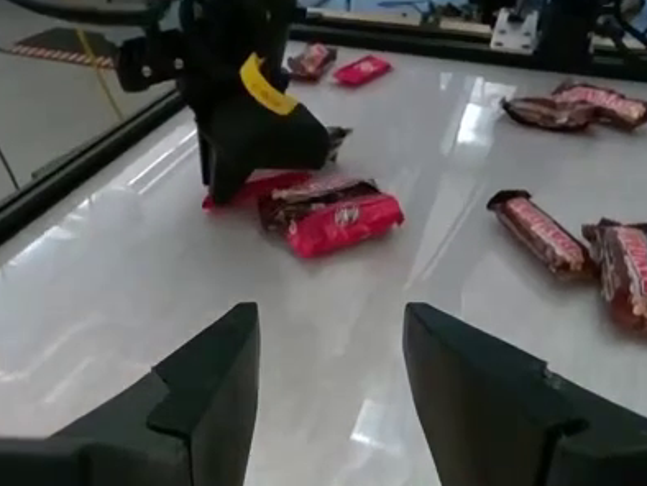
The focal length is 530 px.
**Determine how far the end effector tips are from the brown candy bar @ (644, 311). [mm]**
The brown candy bar @ (644, 311) is 264 millimetres away.

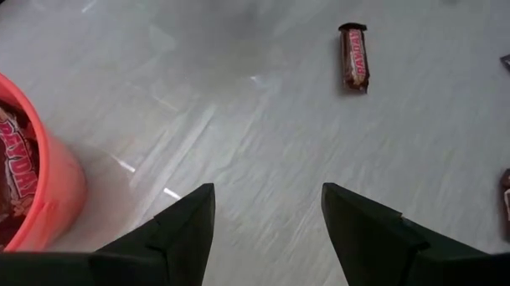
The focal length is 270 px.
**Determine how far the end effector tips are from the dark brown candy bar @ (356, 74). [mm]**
The dark brown candy bar @ (356, 74) is 272 millimetres away.

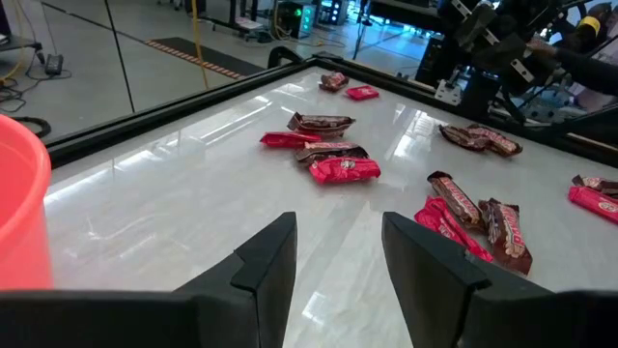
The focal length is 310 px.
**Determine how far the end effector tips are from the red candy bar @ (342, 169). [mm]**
The red candy bar @ (342, 169) is 243 millimetres away.

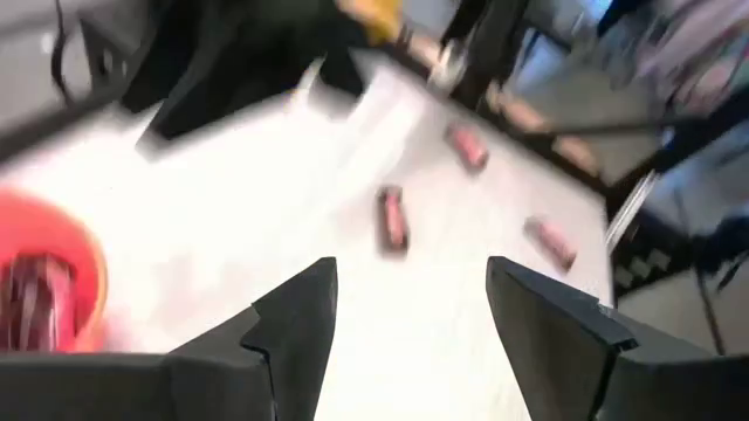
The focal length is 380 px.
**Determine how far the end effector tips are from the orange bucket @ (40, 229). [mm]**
The orange bucket @ (40, 229) is 267 millimetres away.

